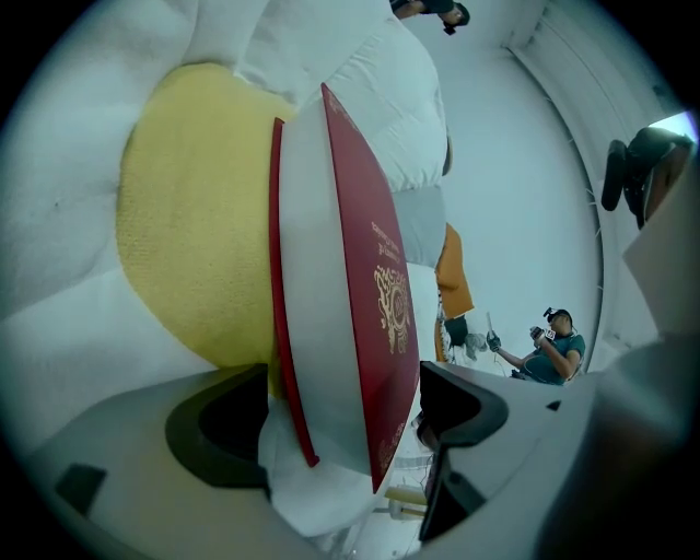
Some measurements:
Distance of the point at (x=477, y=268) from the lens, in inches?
52.4 inches

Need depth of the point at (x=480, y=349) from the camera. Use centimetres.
131.7 centimetres

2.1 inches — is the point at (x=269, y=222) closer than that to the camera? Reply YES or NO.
NO

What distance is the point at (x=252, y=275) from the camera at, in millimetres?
72 millimetres

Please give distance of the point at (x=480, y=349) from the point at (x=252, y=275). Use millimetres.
1945 millimetres

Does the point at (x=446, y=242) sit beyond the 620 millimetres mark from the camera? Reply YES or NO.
YES

